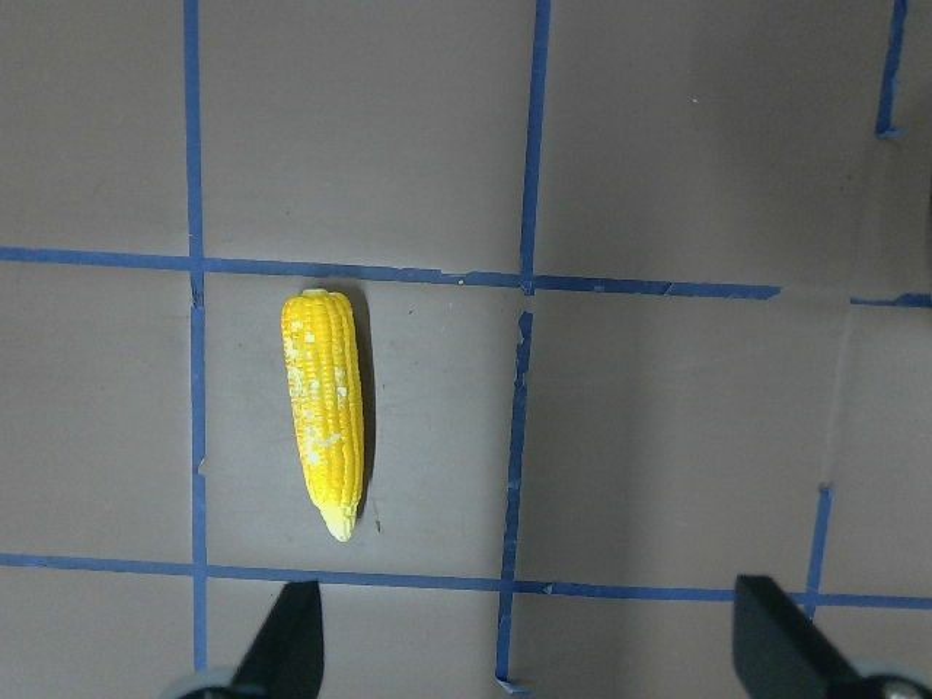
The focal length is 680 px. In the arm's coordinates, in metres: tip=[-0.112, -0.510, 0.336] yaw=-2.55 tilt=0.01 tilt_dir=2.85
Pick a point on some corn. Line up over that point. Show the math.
Corn: at (318, 334)
Spot straight below the gripper: (486, 373)
Error right in the picture ~ -0.112 m
Error up in the picture ~ 0.036 m
Picture right, in the arm's axes = (cos(yaw), sin(yaw)) = (cos(-2.55), sin(-2.55)) = (-0.830, -0.558)
Picture up, in the arm's axes = (-sin(yaw), cos(yaw)) = (0.558, -0.830)
Move = error right * picture right + error up * picture up = -0.112 * (-0.830, -0.558) + 0.036 * (0.558, -0.830) = (0.113, 0.033) m
Target = tip + move = (-0.112, -0.510) + (0.113, 0.033) = (0.001, -0.477) m
Length of the move = sqrt(0.113**2 + 0.033**2) = 0.118 m
Lined up already (within 0.02 m)? 0.118 >= 0.02, so no
